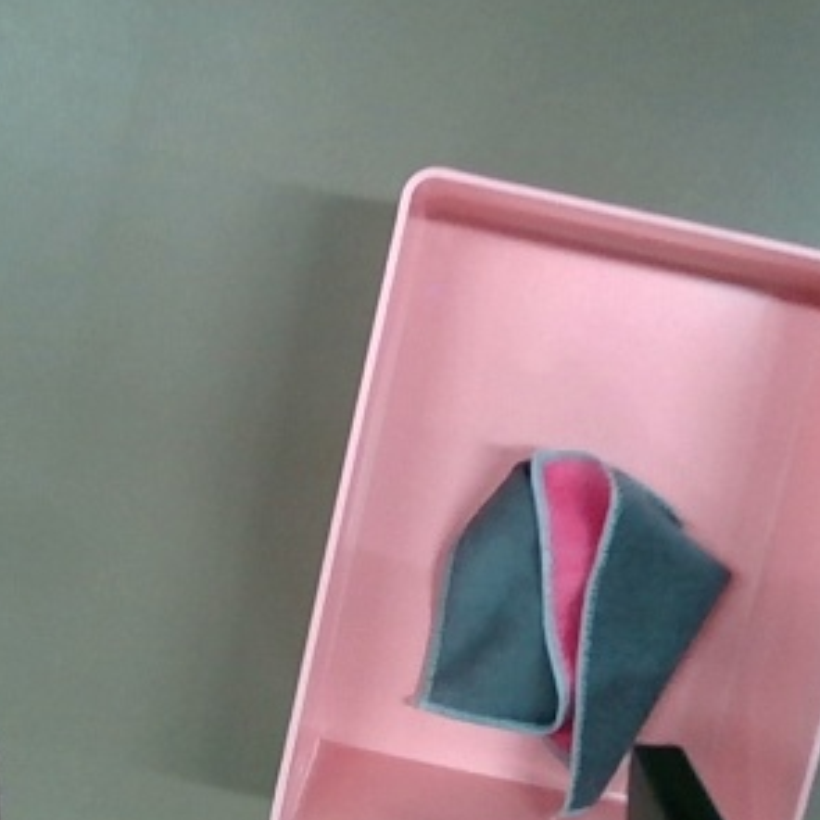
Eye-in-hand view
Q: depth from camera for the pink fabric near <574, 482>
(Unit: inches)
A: 22.0 inches
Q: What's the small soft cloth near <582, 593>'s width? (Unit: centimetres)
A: 13.2 centimetres
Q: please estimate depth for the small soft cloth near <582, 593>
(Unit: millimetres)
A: 558 millimetres
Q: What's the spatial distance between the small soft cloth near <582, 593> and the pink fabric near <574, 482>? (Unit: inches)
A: 2.3 inches
